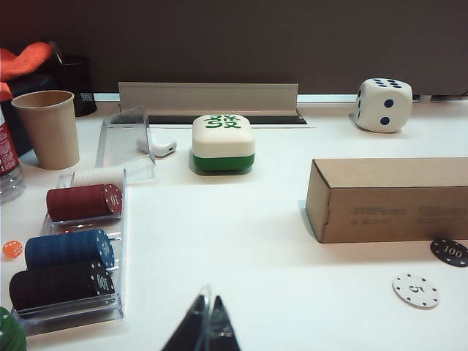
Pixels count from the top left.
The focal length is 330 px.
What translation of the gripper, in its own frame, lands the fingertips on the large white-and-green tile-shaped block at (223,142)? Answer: Left by 1.6 centimetres, down by 9.3 centimetres, forward by 33.7 centimetres.
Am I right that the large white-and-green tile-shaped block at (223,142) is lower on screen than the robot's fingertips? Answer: No.
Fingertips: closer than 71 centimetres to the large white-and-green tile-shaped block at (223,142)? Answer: Yes.
